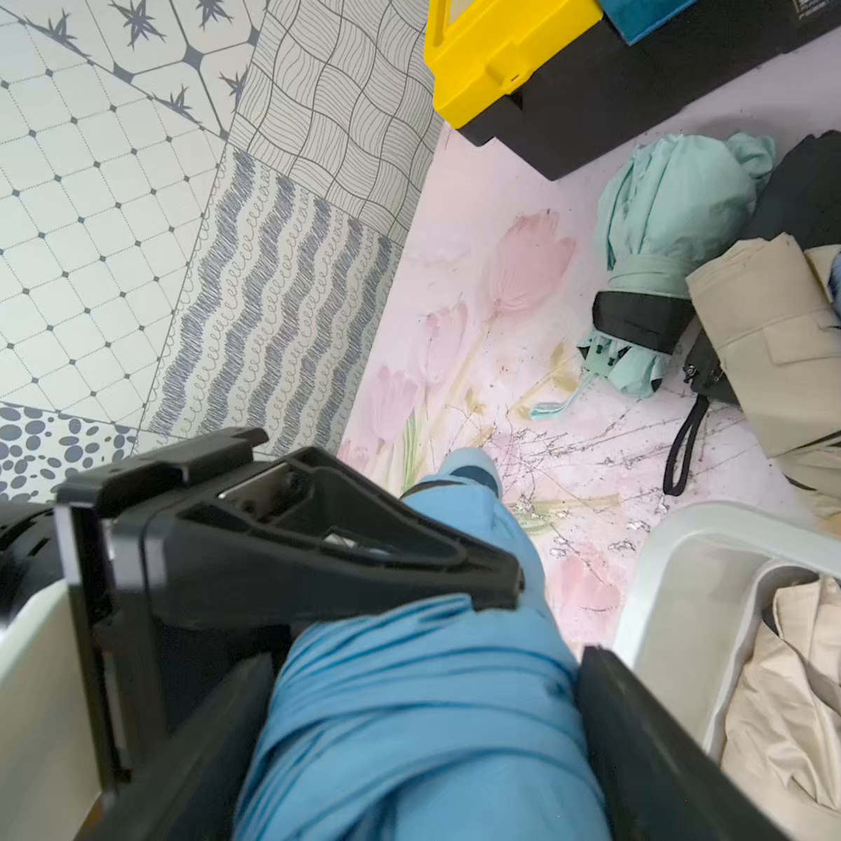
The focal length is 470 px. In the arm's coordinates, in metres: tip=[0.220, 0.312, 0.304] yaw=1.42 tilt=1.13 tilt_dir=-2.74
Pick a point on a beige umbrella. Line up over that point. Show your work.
Beige umbrella: at (764, 310)
Where the gripper would land: (767, 654)
Gap right in the picture ≈ 0.047 m
Gap up in the picture ≈ 0.150 m
Picture right, in the arm's axes = (cos(yaw), sin(yaw)) = (cos(1.42), sin(1.42)) = (0.150, 0.989)
Picture up, in the arm's axes = (-sin(yaw), cos(yaw)) = (-0.989, 0.150)
Move = gap right × picture right + gap up × picture up = 0.047 × (0.150, 0.989) + 0.150 × (-0.989, 0.150) = (-0.141, 0.069) m
Target = tip + move = (0.220, 0.312) + (-0.141, 0.069) = (0.079, 0.381) m
Distance to move = √((-0.141)² + 0.069²) = 0.157 m
Lined up already (within 0.02 m)? 0.157 ≥ 0.02, so no
